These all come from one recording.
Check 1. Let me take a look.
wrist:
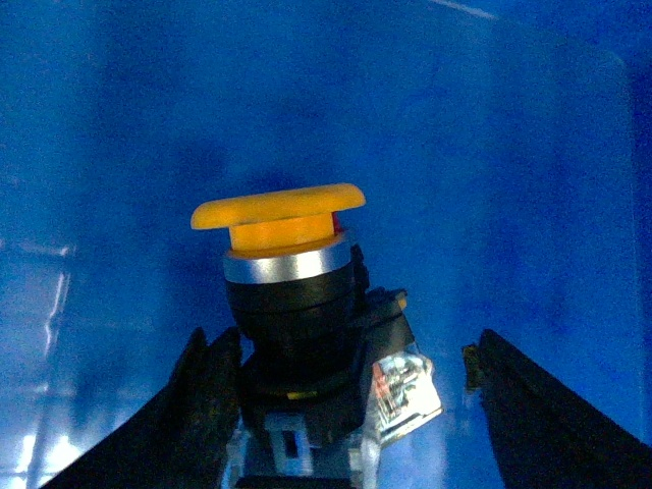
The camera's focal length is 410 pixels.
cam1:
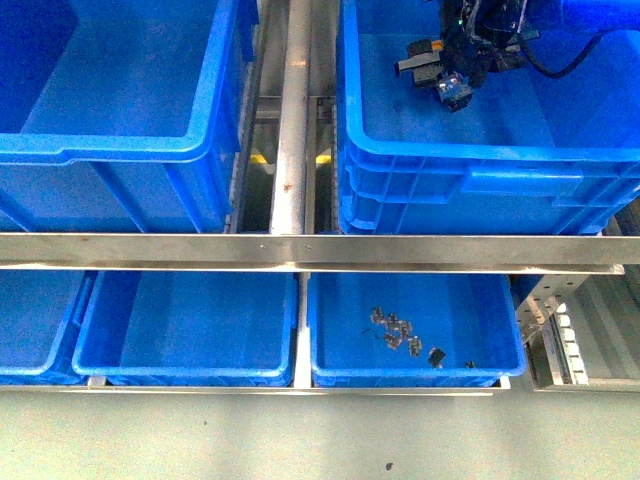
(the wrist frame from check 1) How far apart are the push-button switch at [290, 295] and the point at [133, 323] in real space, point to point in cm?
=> 8.1 cm.
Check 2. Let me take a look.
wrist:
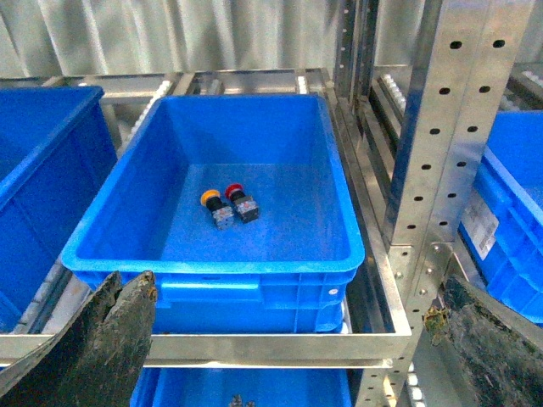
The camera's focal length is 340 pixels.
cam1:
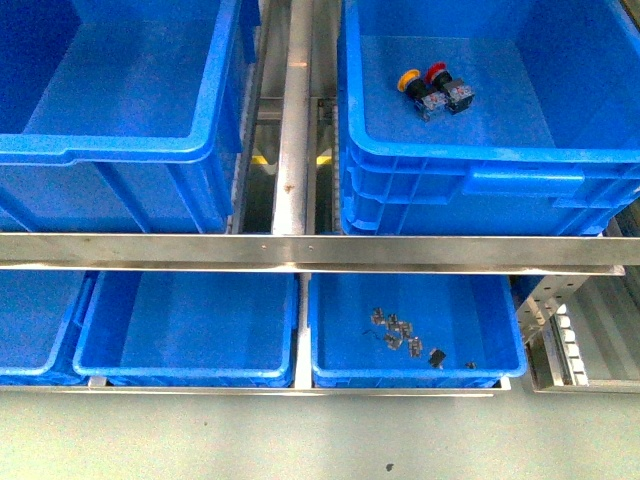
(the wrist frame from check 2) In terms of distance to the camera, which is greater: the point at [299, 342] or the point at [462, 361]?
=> The point at [299, 342].
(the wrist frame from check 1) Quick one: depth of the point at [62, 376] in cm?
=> 13.4 cm.
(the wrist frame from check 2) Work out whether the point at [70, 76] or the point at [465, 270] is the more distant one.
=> The point at [70, 76].
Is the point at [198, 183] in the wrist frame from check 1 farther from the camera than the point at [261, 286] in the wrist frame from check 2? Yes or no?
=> No.
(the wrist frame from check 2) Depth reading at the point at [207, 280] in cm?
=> 36.4 cm.
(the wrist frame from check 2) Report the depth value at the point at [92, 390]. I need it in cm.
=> 7.1 cm.
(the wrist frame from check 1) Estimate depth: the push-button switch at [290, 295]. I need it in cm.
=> 9.0 cm.
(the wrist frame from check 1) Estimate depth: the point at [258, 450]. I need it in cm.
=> 9.6 cm.
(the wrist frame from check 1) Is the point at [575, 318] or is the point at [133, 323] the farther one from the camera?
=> The point at [575, 318].
